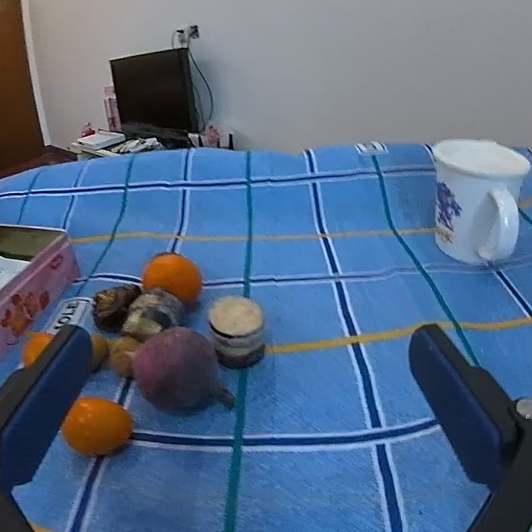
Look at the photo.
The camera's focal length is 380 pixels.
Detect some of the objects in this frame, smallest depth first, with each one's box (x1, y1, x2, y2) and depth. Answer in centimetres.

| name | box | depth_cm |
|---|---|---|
| orange fruit | [61, 397, 133, 457] | 17.1 |
| purple round vegetable | [130, 327, 235, 412] | 19.3 |
| orange fruit | [21, 332, 53, 367] | 22.7 |
| small cylindrical jar | [208, 296, 266, 369] | 22.7 |
| white mug | [432, 140, 531, 264] | 27.6 |
| orange fruit | [142, 253, 202, 304] | 28.3 |
| black television | [110, 48, 200, 133] | 197.0 |

